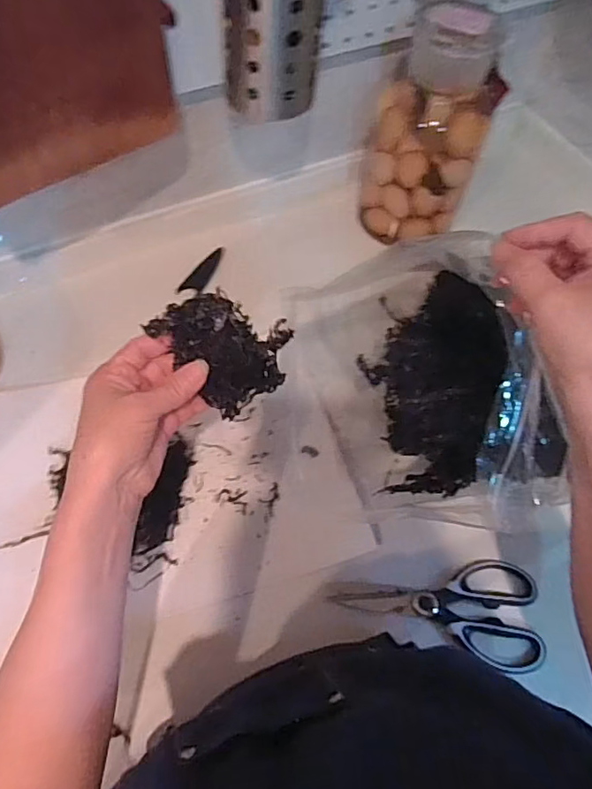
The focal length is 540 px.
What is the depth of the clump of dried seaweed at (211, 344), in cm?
36.0
